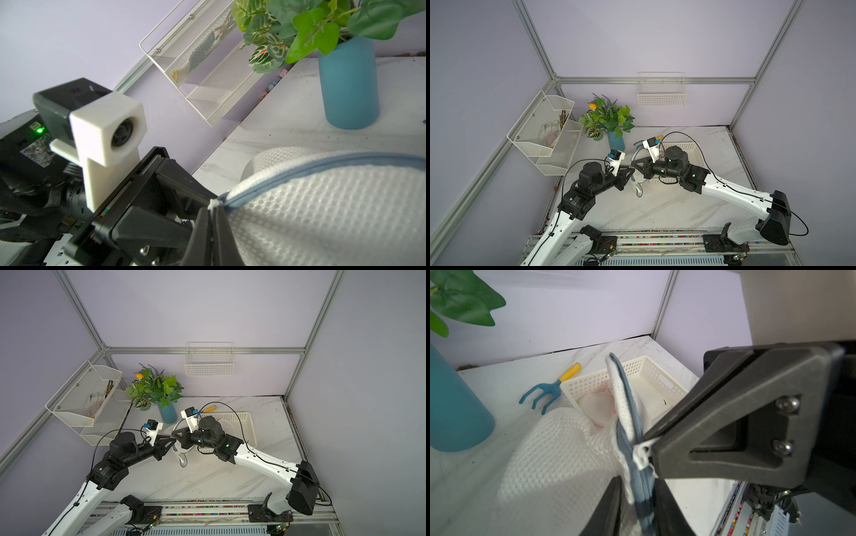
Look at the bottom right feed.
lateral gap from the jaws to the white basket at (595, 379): 13.6 cm left
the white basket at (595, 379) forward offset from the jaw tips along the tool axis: 38.1 cm
